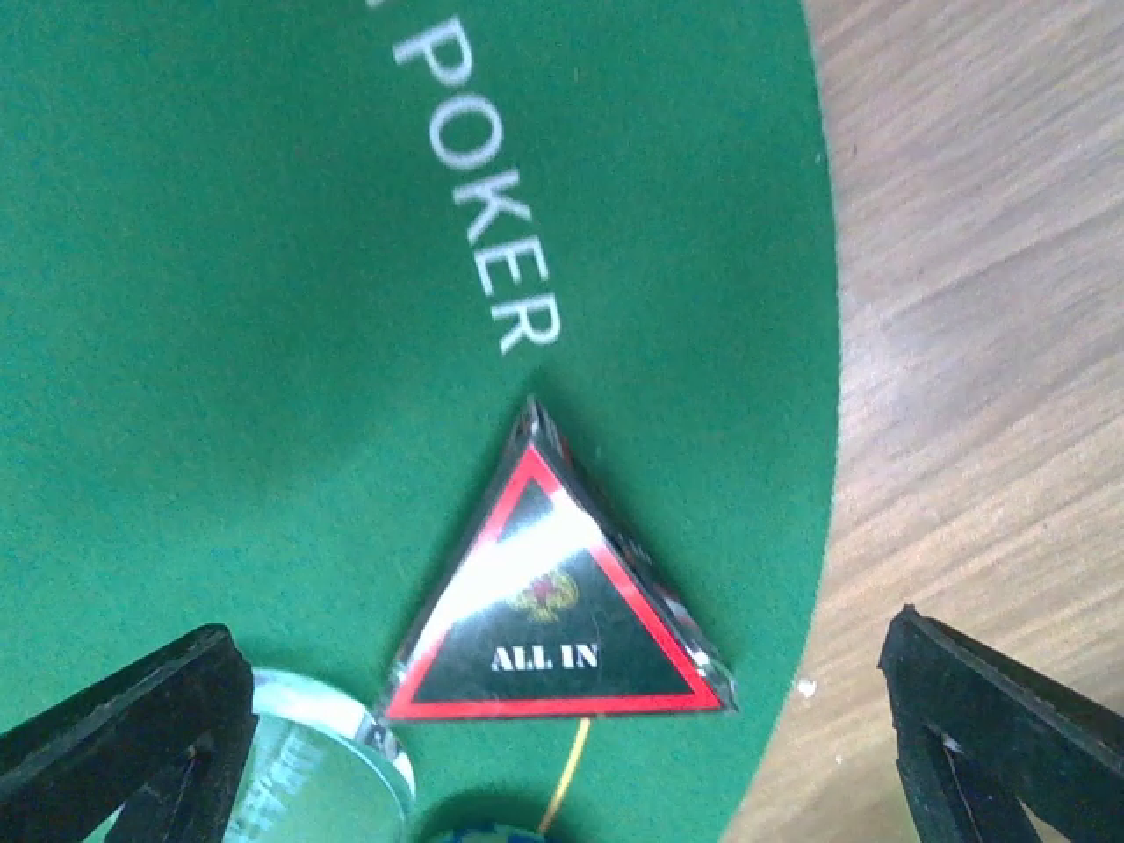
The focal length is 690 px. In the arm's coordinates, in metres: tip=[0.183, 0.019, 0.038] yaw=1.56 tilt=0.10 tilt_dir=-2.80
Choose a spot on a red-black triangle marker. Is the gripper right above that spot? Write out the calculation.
Red-black triangle marker: pixel (552, 622)
Going straight down, the gripper lands at: (571, 583)
Offset right in the picture ≈ -0.004 m
Offset up in the picture ≈ -0.008 m
Picture right, in the arm's axes = (cos(yaw), sin(yaw)) = (cos(1.56), sin(1.56)) = (0.011, 1.000)
Picture up, in the arm's axes = (-sin(yaw), cos(yaw)) = (-1.000, 0.011)
Move = offset right × picture right + offset up × picture up = -0.004 × (0.011, 1.000) + (-0.008) × (-1.000, 0.011) = (0.008, -0.004) m
New position = tip + move = (0.183, 0.019) + (0.008, -0.004) = (0.191, 0.015) m
Distance to move = √(0.008² + (-0.004)²) = 0.009 m
Lined up (within 0.02 m)? 0.009 < 0.02, so yes
